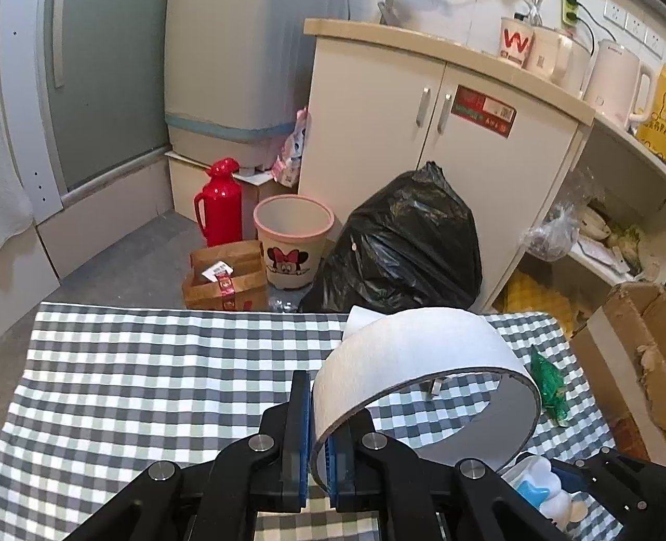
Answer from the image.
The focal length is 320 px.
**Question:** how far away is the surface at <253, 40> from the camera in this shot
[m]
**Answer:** 0.677 m.

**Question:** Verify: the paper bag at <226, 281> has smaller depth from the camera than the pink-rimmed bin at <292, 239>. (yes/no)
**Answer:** Yes.

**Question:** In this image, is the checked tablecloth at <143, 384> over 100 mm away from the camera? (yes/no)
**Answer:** Yes.

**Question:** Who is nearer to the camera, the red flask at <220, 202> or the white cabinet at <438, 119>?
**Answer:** The white cabinet.

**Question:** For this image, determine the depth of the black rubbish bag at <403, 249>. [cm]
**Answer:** 75.2 cm.

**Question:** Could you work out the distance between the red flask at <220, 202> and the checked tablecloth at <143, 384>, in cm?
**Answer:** 74.5 cm.

